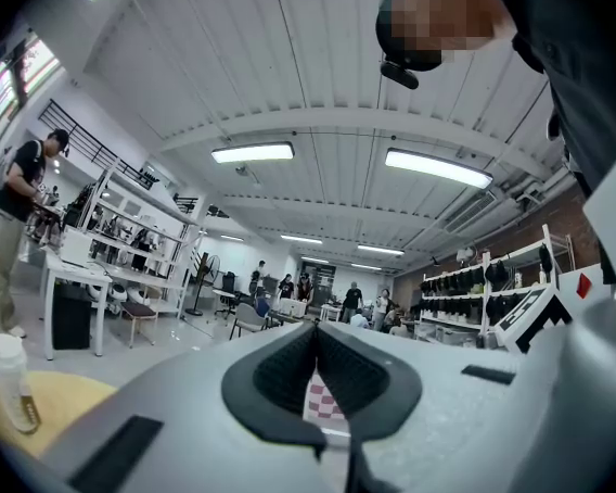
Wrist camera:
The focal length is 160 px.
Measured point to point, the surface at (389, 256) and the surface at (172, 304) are 5.85 m apart.
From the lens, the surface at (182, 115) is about 1.61 m away.
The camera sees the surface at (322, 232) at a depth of 4.87 m.
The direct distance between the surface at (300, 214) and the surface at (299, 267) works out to 1.90 m.
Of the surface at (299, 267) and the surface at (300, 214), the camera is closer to the surface at (300, 214).
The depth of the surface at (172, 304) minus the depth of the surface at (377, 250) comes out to -1.45 m.
